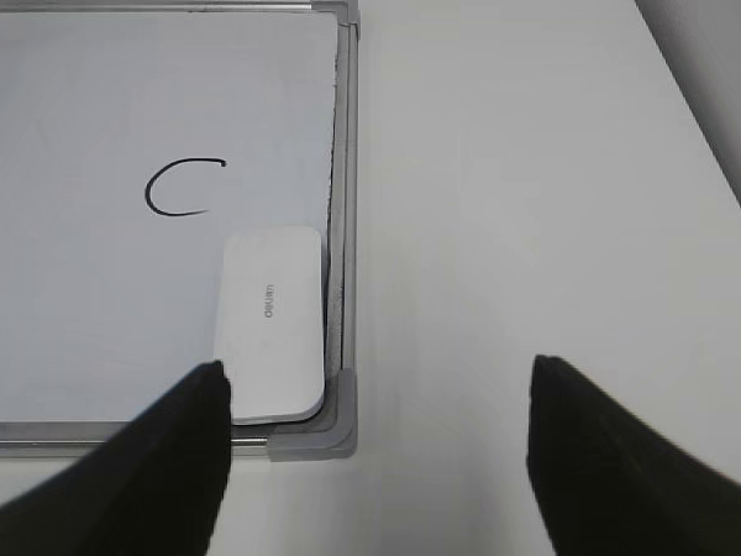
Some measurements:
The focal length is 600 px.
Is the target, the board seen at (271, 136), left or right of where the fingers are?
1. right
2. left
2. left
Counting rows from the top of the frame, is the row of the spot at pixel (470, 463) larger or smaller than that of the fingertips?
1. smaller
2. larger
2. larger
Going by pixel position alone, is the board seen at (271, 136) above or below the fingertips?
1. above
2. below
1. above
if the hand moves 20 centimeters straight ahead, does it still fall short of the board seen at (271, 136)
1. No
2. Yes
2. Yes
